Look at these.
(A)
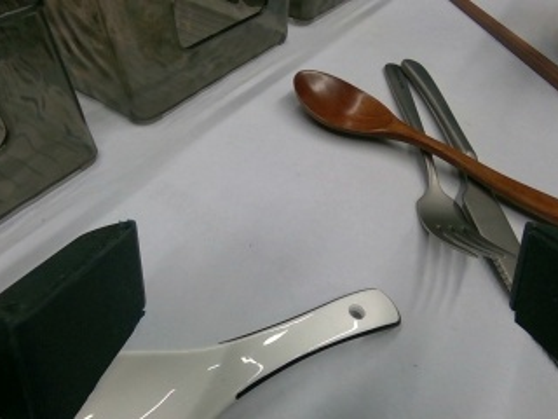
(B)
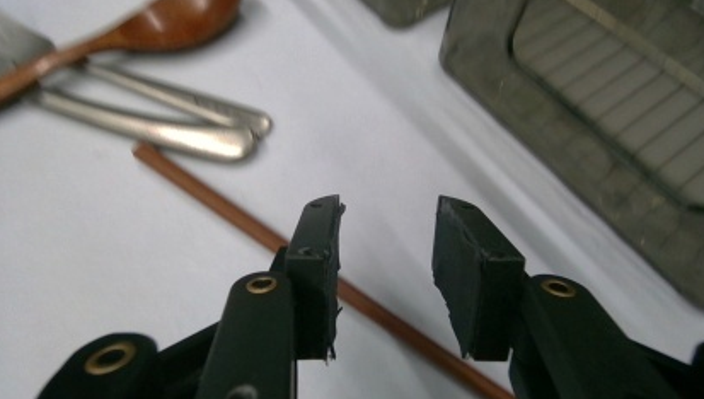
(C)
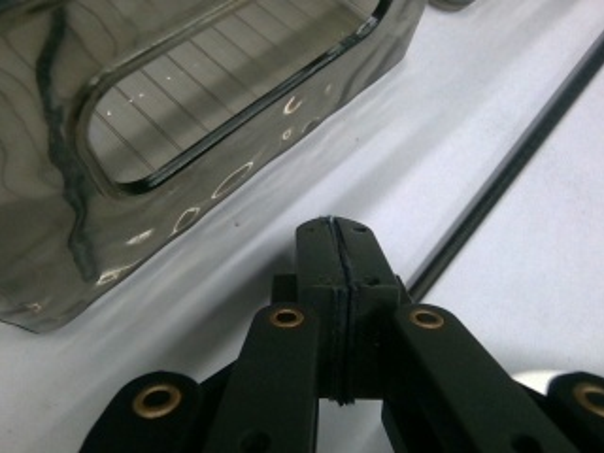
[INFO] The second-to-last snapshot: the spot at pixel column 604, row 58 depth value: 17.5 centimetres
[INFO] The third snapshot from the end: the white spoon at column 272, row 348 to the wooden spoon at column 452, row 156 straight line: 13.5 centimetres
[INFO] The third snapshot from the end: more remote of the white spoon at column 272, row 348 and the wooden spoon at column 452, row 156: the wooden spoon
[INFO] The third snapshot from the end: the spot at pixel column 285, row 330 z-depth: 13.7 centimetres
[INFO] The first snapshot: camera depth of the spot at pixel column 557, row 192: 19.8 centimetres
